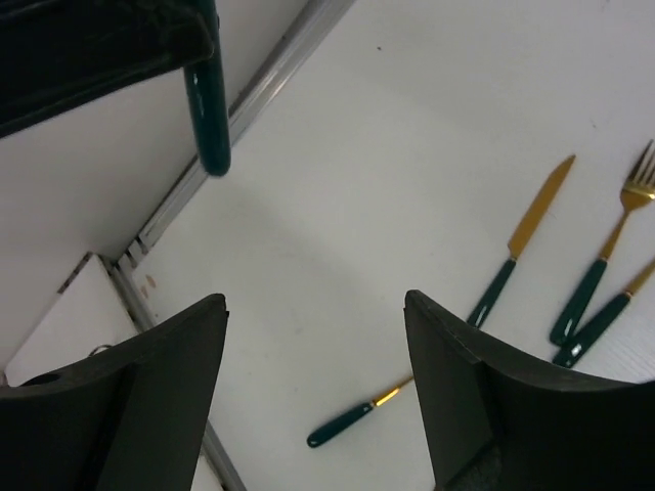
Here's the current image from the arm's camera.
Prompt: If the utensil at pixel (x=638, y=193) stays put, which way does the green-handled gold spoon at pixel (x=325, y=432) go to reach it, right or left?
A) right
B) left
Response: A) right

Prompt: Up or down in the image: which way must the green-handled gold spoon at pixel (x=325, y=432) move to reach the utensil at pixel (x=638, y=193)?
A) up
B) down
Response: A) up

